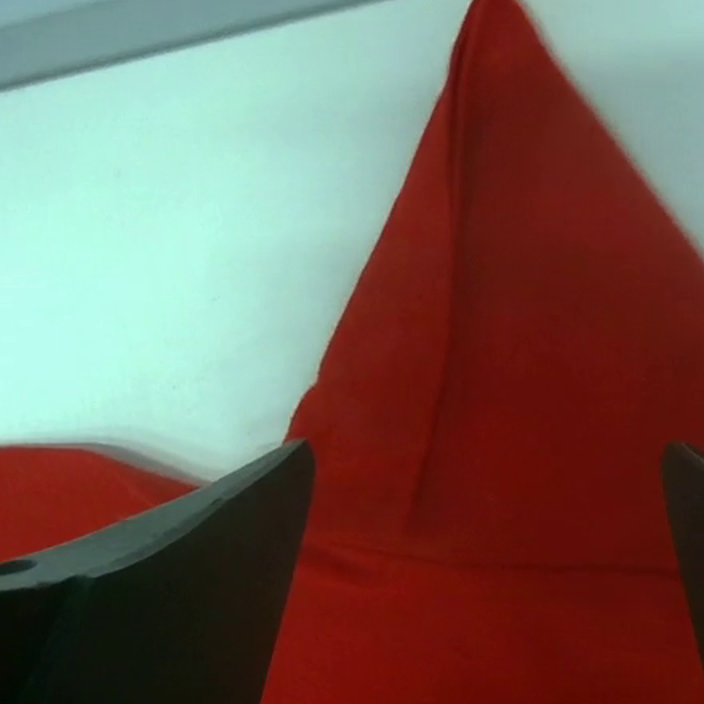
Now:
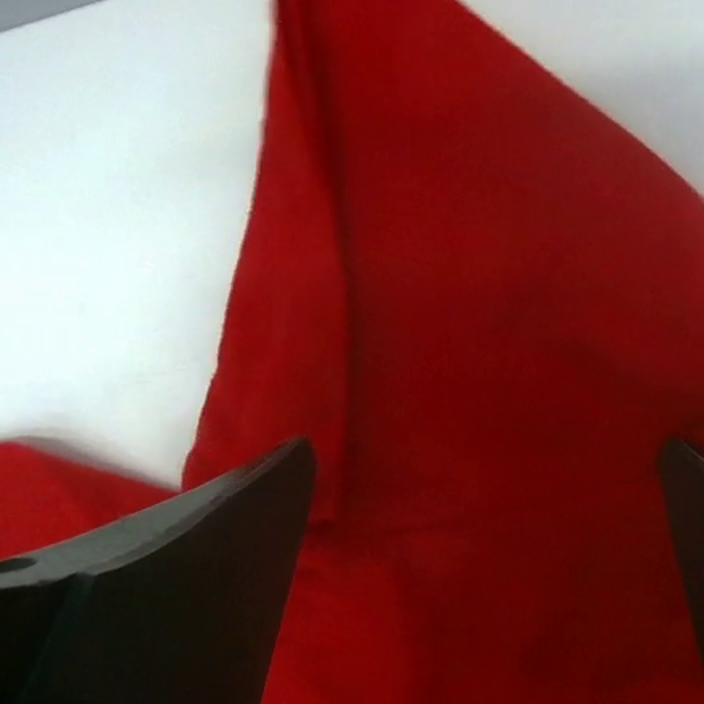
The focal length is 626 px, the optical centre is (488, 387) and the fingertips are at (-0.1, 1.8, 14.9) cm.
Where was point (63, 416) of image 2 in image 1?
[143, 422]
